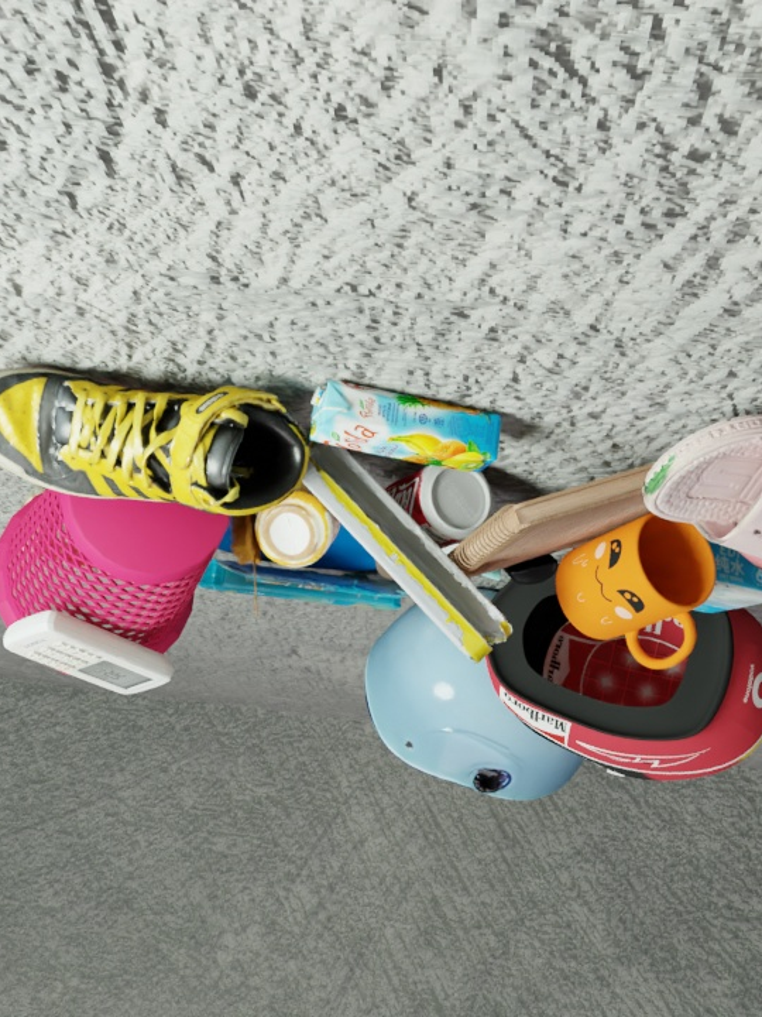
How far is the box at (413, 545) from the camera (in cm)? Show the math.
Opposite edges: (310, 449), (497, 643)
True size parallel to the image plane ≈ 20.5 cm
Apparent size = √((497 - 310)² + (643 - 449)²) = 269 px
Focal length ≈ 1290 px
Distance from the camera = focal length × true size / apparent size = 1290 × 20.5 / 269 = 98.3 cm
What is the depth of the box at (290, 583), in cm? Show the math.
Opposite edges: (204, 573), (404, 595)
True size parallel to the image plane ≈ 20.6 cm
Apparent size = √((404 - 204)² + (595 - 573)²) = 201 px
Distance from the camera = focal length × true size / apparent size = 1290 × 20.6 / 201 = 132.2 cm
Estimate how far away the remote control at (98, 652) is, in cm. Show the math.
Opposite edges: (13, 622), (165, 684)
True size parallel to the image plane ≈ 13.3 cm
Apparent size = √((165 - 13)² + (684 - 622)²) = 164 px
Distance from the camera = focal length × true size / apparent size = 1290 × 13.3 / 164 = 104.6 cm
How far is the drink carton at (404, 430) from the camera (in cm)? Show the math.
Opposite edges: (312, 408), (498, 447)
True size parallel to the image plane ≈ 12.8 cm
Apparent size = √((498 - 312)² + (447 - 408)²) = 190 px
Distance from the camera = focal length × true size / apparent size = 1290 × 12.8 / 190 = 86.9 cm
